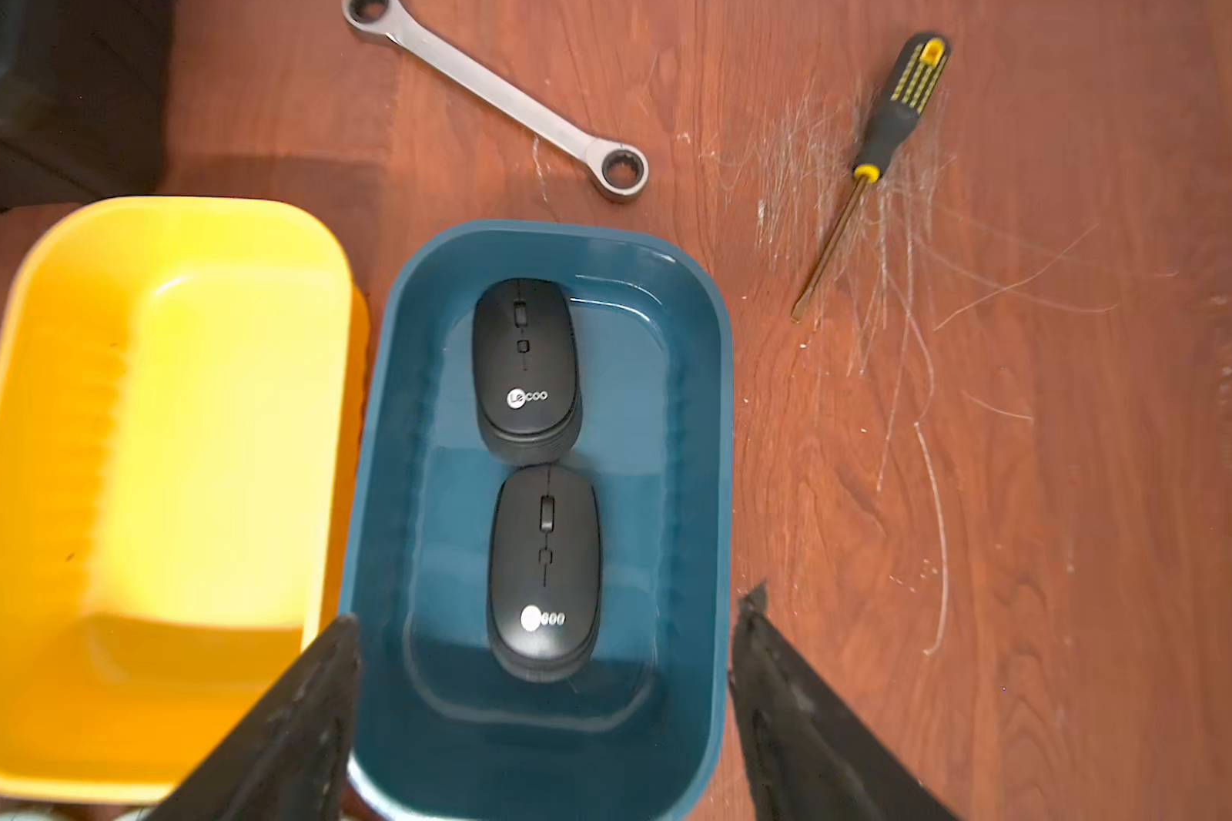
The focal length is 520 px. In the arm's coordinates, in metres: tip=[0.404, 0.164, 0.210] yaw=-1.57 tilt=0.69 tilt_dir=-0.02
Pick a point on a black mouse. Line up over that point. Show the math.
Black mouse: at (547, 521)
Going straight down, the gripper lands at: (555, 547)
Error right in the image ≈ -0.004 m
Error up in the image ≈ 0.012 m
Image right, in the arm's axes = (cos(yaw), sin(yaw)) = (cos(-1.57), sin(-1.57)) = (0.001, -1.000)
Image up, in the arm's axes = (-sin(yaw), cos(yaw)) = (1.000, 0.001)
Move = error right × image right + error up × image up = -0.004 × (0.001, -1.000) + 0.012 × (1.000, 0.001) = (0.012, 0.004) m
Target = tip + move = (0.404, 0.164) + (0.012, 0.004) = (0.416, 0.168) m
Length of the move = √(0.012² + 0.004²) = 0.013 m
Lined up before the move (within 0.02 m)? 0.013 < 0.02, so yes
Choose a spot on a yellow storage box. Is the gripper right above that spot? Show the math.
Yellow storage box: at (141, 584)
Going straight down, the gripper lands at: (555, 547)
Error right in the image ≈ -0.223 m
Error up in the image ≈ -0.023 m
Image right, in the arm's axes = (cos(yaw), sin(yaw)) = (cos(-1.57), sin(-1.57)) = (0.001, -1.000)
Image up, in the arm's axes = (-sin(yaw), cos(yaw)) = (1.000, 0.001)
Move = error right × image right + error up × image up = -0.223 × (0.001, -1.000) + (-0.023) × (1.000, 0.001) = (-0.023, 0.223) m
Target = tip + move = (0.404, 0.164) + (-0.023, 0.223) = (0.381, 0.387) m
Length of the move = √((-0.023)² + 0.223²) = 0.224 m
Lined up (within 0.02 m)? 0.224 ≥ 0.02, so no
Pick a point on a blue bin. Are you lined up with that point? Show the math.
Blue bin: at (475, 742)
Going straight down, the gripper lands at: (555, 547)
Error right in the image ≈ -0.039 m
Error up in the image ≈ -0.090 m
Image right, in the arm's axes = (cos(yaw), sin(yaw)) = (cos(-1.57), sin(-1.57)) = (0.001, -1.000)
Image up, in the arm's axes = (-sin(yaw), cos(yaw)) = (1.000, 0.001)
Move = error right × image right + error up × image up = -0.039 × (0.001, -1.000) + (-0.090) × (1.000, 0.001) = (-0.090, 0.039) m
Target = tip + move = (0.404, 0.164) + (-0.090, 0.039) = (0.314, 0.203) m
Length of the move = √((-0.090)² + 0.039²) = 0.098 m
Lined up (within 0.02 m)? 0.098 ≥ 0.02, so no
